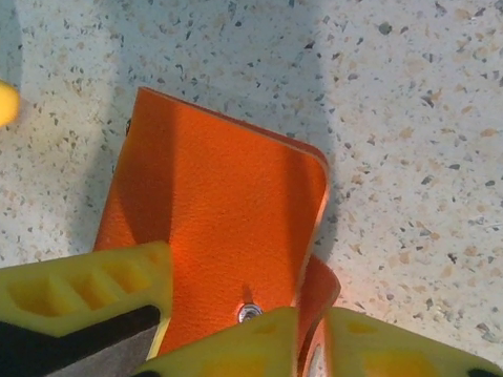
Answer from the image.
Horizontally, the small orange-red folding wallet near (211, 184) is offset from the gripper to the left.
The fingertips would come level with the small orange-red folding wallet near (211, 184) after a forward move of 3.6 cm.
